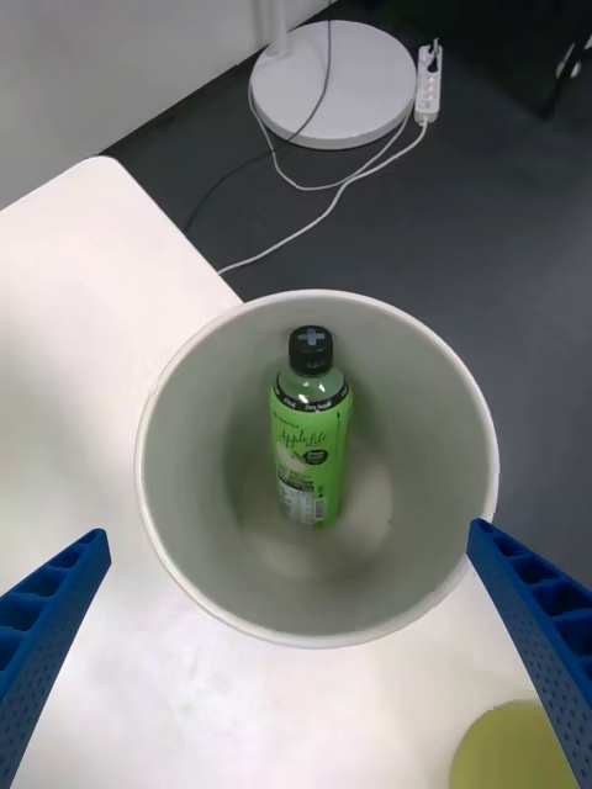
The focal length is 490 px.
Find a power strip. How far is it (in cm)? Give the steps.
Location: (429, 78)
Edges: (417, 81), (441, 83)
Size in pixels = √((441 − 417)² + (83 − 81)²) = 24 px
Actual size ≈ 7.9 cm
Distance = focal length × actual size ÷ size in pixels = 490 × 7.9 ÷ 24 = 161.3 cm
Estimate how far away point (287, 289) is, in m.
1.404
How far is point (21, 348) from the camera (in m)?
0.570
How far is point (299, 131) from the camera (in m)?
1.575
